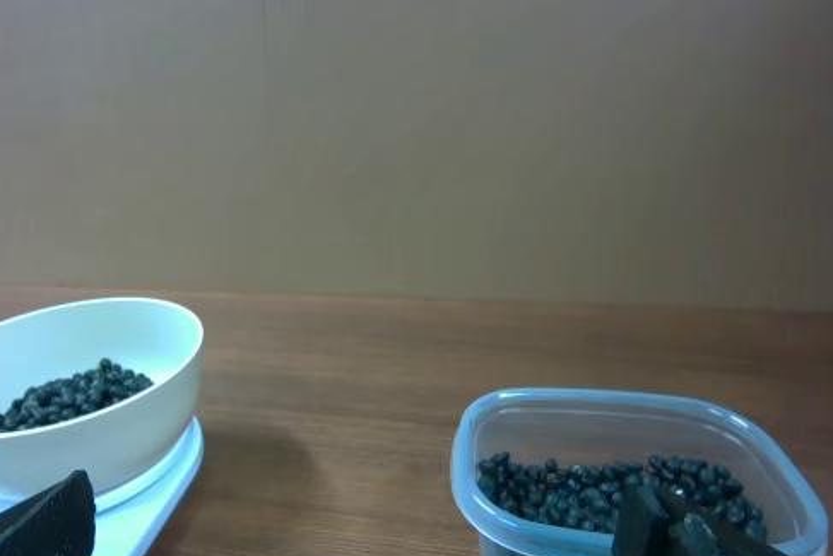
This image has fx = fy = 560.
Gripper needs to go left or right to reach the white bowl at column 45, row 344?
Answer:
left
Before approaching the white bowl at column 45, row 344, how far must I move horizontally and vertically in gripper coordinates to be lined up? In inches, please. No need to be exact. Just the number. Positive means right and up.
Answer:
[-9, -5]
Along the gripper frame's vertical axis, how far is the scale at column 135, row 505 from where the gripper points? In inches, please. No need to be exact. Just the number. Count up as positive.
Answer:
-7
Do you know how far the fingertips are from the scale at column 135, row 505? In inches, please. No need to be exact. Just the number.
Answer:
11
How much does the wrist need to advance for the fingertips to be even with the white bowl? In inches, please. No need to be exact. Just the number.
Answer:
11
